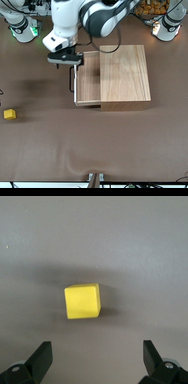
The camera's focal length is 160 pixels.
**Question:** I'm aiming for the block @ column 81, row 300: left or right from here?
**Answer:** left

**Question:** how far ahead along the gripper direction is the block @ column 81, row 300
**Answer:** about 3.6 inches

